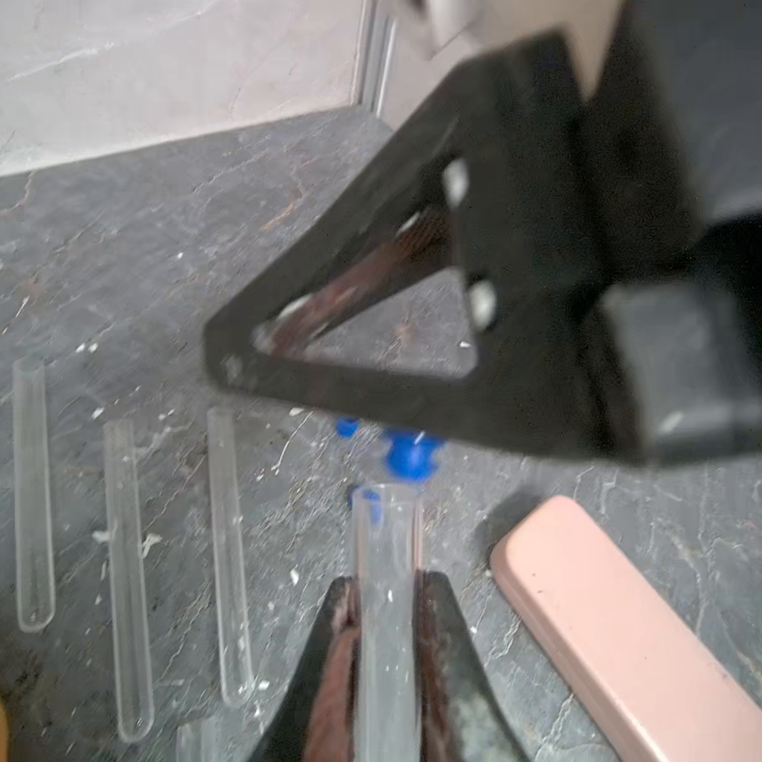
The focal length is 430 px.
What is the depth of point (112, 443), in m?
0.261
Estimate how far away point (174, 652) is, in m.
0.209
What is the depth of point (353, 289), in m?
0.104
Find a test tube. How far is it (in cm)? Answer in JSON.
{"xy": [32, 496], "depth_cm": 23.1}
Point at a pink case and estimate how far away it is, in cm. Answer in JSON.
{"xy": [659, 694], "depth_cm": 22.0}
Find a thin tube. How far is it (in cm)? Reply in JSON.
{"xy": [223, 464], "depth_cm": 26.5}
